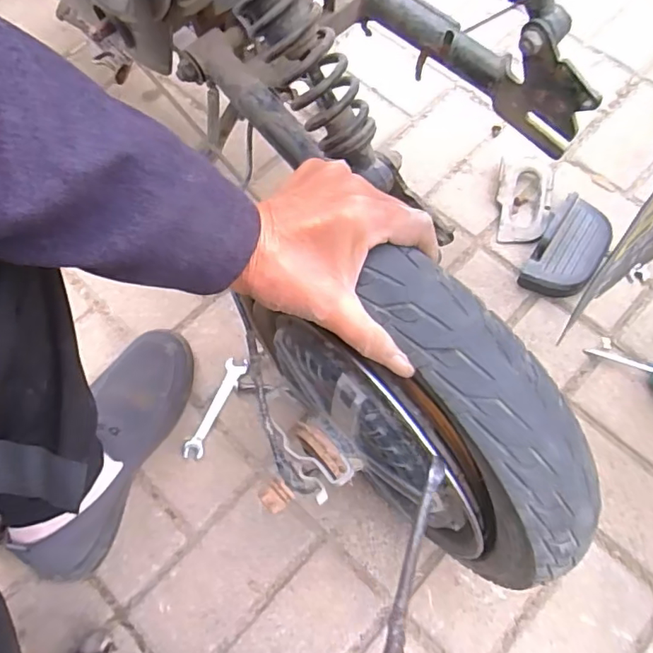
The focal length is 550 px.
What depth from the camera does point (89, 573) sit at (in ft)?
1.884

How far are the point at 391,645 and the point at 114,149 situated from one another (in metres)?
0.256

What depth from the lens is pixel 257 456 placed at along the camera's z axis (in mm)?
634

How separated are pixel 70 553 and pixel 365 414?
1.189 feet

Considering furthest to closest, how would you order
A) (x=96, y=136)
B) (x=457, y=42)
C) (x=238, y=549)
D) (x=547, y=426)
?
1. (x=238, y=549)
2. (x=457, y=42)
3. (x=547, y=426)
4. (x=96, y=136)

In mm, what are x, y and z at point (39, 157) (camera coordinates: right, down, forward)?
(-129, -76, 247)

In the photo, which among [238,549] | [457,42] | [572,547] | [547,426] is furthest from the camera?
[238,549]

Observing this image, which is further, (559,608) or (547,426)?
(559,608)

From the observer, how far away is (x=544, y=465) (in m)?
0.305

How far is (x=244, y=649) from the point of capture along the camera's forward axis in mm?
557

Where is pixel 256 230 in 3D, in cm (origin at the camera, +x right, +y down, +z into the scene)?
(-4.0, -5.4, 30.9)

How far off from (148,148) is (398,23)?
0.387 metres

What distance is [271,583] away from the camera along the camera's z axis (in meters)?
0.582

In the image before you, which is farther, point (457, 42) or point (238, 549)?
point (238, 549)

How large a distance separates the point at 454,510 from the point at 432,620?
0.753 ft

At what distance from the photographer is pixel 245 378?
664mm

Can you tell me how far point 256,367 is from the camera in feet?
1.486

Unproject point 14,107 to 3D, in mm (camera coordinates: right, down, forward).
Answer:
(-140, -98, 246)

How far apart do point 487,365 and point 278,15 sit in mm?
239

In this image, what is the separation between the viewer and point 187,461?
633mm

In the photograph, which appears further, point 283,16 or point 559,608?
point 559,608

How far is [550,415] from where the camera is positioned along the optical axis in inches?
12.10

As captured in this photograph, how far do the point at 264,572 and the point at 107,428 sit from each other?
0.226 m
